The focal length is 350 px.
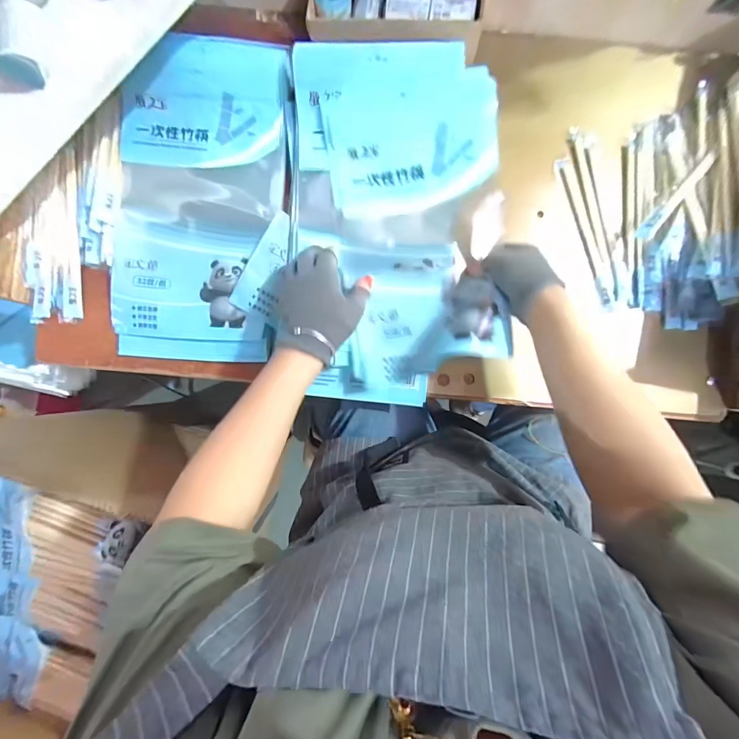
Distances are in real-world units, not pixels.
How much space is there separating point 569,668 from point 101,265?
1.932 ft

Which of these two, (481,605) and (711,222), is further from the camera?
(711,222)

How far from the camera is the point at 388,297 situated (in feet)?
1.478

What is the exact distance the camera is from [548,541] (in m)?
0.230

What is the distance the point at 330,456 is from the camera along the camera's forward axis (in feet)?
1.635

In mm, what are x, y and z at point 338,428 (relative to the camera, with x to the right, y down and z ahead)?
(-45, 86, 518)

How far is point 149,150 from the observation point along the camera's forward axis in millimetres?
450

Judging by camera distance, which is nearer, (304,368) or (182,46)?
(304,368)

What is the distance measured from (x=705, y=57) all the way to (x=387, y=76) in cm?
44.5

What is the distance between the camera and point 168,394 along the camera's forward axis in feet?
3.136

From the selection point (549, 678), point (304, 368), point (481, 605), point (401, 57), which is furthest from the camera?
point (401, 57)

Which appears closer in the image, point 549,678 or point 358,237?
point 549,678

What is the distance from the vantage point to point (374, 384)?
0.432 metres

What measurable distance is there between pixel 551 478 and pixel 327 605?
1.262 ft

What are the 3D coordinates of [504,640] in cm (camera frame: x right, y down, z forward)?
(7.2, 14.5, 18.9)

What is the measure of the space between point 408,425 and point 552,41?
54.0 cm

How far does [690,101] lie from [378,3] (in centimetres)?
41.3

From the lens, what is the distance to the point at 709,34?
45.2cm

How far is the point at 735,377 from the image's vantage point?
462 millimetres

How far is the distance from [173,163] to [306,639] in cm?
53.9

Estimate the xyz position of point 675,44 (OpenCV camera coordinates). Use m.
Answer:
(0.404, -0.429, 0.467)

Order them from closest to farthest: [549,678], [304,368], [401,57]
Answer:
[549,678], [304,368], [401,57]

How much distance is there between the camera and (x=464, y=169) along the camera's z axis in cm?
43.3
